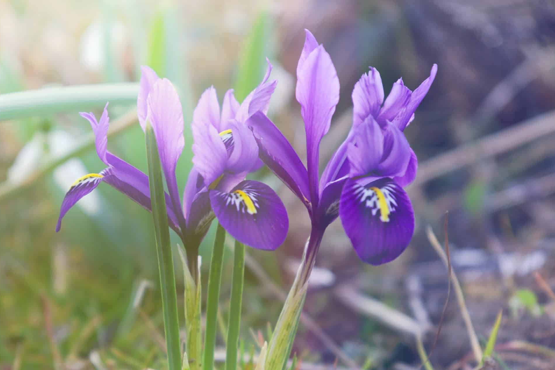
For the light purple petal seen at (315, 102), the width is 10 millimeters.
From the lens, the light purple petal seen at (315, 102) is about 183 millimeters away.
In the real world, the longest dimension of the light purple petal seen at (315, 102) is about 45 millimeters.
